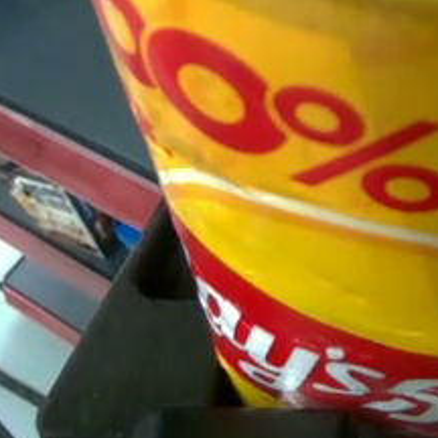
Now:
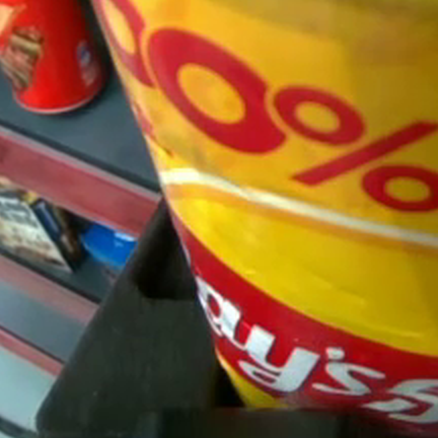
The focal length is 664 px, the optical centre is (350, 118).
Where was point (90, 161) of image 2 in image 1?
[128, 163]
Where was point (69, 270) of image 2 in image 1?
[102, 256]
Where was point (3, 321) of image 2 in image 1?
[36, 296]
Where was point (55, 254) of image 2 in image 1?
[88, 240]
